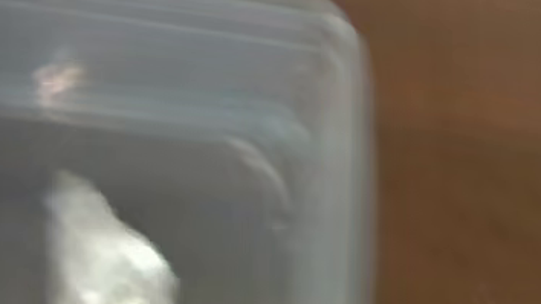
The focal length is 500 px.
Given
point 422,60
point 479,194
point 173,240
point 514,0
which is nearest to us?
point 173,240

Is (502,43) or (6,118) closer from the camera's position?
(6,118)

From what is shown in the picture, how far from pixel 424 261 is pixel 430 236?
16 mm

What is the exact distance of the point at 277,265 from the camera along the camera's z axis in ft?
0.84

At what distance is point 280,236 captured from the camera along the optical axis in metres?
0.27

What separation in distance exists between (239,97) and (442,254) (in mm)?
147

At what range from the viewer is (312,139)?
29.5 centimetres

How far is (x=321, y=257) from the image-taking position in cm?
26.2

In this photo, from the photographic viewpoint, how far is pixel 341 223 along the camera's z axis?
0.27 meters

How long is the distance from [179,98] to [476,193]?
18.3cm

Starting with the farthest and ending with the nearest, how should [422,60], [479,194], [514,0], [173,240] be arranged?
[514,0], [422,60], [479,194], [173,240]

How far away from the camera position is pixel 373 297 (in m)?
0.25

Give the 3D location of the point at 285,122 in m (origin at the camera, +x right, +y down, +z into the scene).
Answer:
(0.009, -0.017, 0.297)

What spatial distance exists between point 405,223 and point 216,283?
0.11 meters

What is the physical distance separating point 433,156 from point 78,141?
0.20 meters

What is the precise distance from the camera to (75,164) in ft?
0.91

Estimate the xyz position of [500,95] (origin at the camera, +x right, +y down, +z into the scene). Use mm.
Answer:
(153, -38, 317)

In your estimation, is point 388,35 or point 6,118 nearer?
point 6,118

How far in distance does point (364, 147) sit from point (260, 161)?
0.06m

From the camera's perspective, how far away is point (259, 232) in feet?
0.86

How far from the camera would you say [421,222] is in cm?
27.3

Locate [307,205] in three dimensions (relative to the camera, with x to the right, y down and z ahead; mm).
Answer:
(21, 30, 276)

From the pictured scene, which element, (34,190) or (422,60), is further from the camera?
(422,60)
